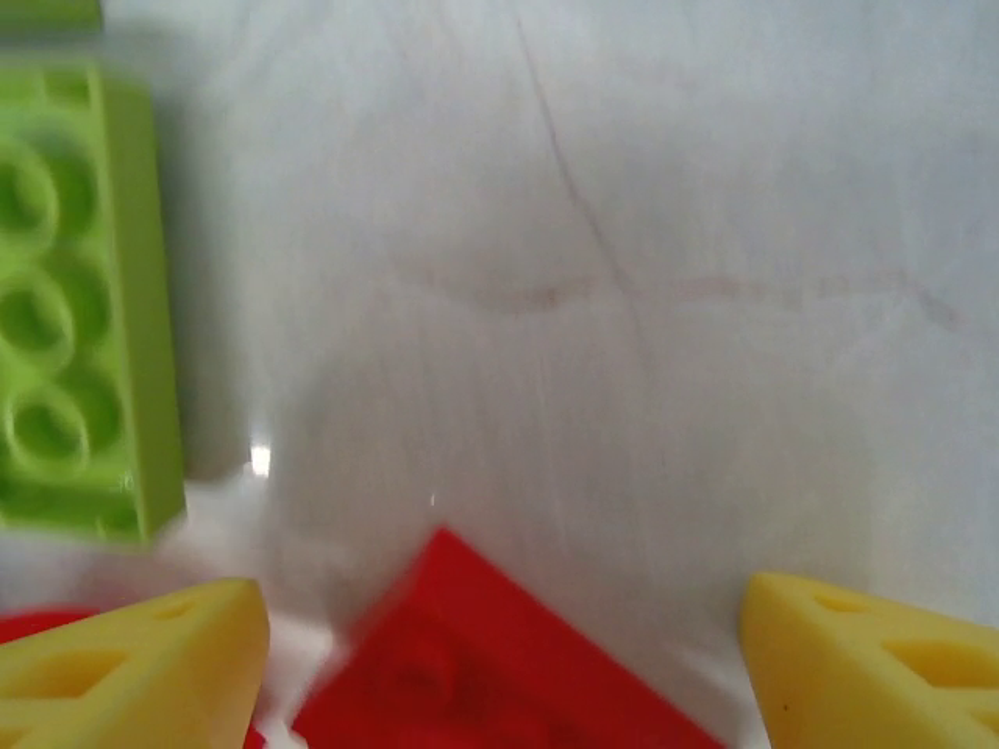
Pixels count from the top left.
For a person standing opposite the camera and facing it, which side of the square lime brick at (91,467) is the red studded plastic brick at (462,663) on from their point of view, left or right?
left
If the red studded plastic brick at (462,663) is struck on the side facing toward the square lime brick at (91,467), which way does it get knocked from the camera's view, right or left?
right
